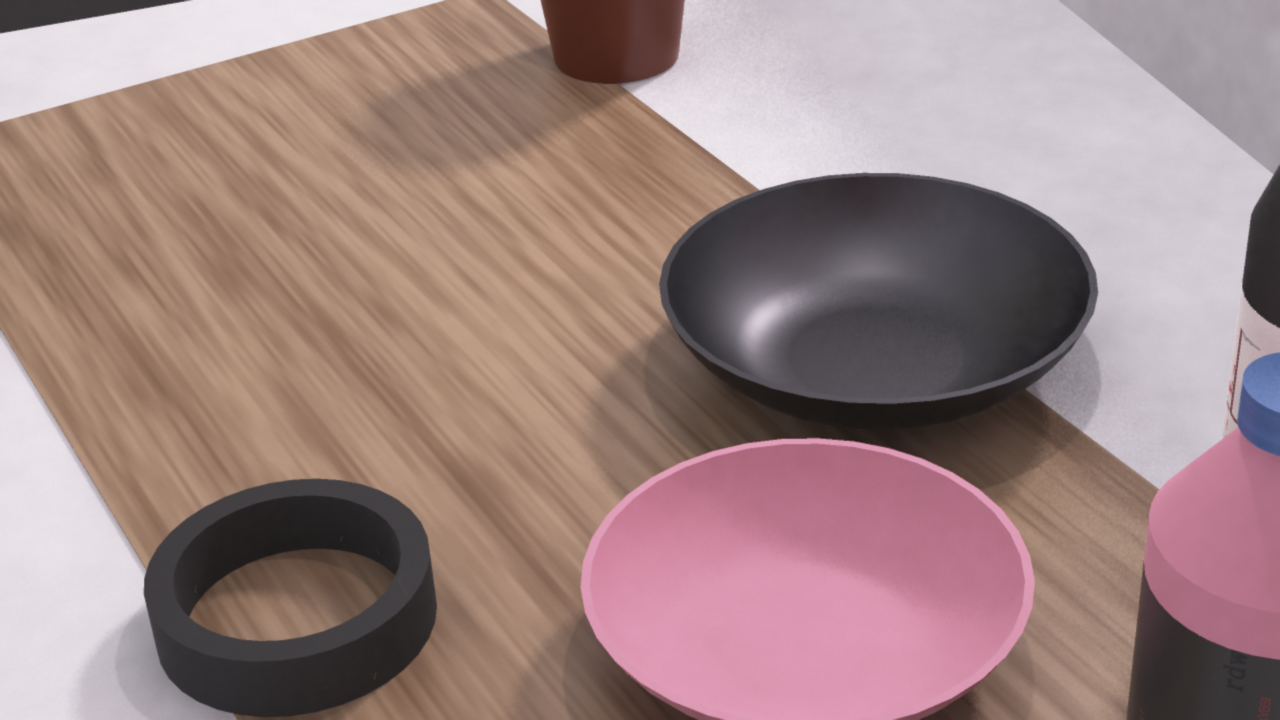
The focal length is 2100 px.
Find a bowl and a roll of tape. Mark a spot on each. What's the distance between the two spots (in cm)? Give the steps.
Bowl: pixel (807, 584), depth ≈ 71.1 cm
Roll of tape: pixel (302, 661), depth ≈ 66.4 cm
Gap across the image ≈ 16.5 cm
Depth gap = 71.1 - 66.4 = 4.7 cm
Total distance = √(gap across the image² + depth gap²) = √(16.5² + 4.7²) = 17.2 cm
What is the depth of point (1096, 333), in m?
0.84
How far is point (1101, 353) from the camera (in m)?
0.83
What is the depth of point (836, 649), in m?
0.68
